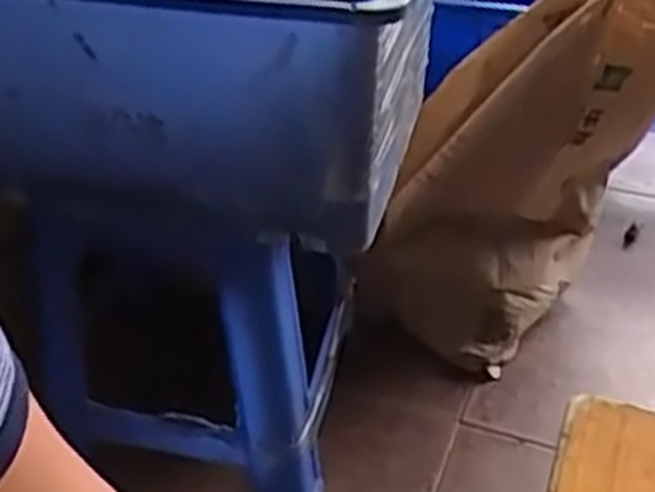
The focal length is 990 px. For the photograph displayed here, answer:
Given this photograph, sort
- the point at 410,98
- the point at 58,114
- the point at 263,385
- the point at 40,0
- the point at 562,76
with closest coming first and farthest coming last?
1. the point at 40,0
2. the point at 58,114
3. the point at 410,98
4. the point at 263,385
5. the point at 562,76

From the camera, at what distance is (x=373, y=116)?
817 mm

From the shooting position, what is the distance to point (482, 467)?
1.302 meters

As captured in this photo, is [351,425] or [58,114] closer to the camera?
[58,114]

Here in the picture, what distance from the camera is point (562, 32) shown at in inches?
47.65

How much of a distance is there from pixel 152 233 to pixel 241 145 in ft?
0.547

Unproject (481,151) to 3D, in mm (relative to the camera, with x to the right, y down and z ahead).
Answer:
(216, -133, 1387)

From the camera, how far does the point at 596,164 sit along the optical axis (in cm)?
137.7

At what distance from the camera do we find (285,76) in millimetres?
802

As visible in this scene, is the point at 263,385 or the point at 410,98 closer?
the point at 410,98

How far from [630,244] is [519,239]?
0.992 ft

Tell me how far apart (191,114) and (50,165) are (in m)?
0.182

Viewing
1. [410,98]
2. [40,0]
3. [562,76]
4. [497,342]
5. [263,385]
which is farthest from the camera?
[497,342]

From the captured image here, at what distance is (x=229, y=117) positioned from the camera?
85.8cm

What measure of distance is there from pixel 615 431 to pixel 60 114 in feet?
2.096

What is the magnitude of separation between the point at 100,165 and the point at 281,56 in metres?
0.244

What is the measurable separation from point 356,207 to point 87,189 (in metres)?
0.275

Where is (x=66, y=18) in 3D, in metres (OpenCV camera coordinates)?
(-0.214, -0.186, 0.795)

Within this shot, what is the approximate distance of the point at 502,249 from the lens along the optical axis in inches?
55.40

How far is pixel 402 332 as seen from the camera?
148.3 centimetres

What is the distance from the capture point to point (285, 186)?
2.939 feet

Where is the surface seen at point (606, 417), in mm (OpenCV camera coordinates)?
(106, 65, 384)

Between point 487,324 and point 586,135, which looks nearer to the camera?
point 586,135
